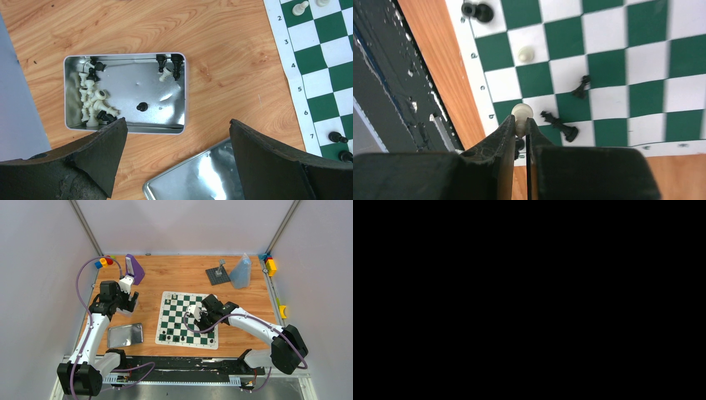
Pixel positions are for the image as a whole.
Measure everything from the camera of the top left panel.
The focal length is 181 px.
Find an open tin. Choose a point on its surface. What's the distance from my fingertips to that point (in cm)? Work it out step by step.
Where the fingertips would meet: pixel (178, 123), depth: about 14.9 cm
Open tin: pixel (125, 79), depth: about 31.3 cm
Forward = object depth - fingertip depth = 31.3 - 14.9 = 16.4 cm
Right of the fingertips: about -9.3 cm
Down from the fingertips: about -5.6 cm
Straight-line distance = sqrt(forward^2 + right^2 + down^2) = sqrt(16.4^2 + (-9.3)^2 + (-5.6)^2) = 19.7 cm
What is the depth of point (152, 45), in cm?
30.2
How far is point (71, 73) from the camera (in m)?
0.305
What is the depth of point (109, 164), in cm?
11.1
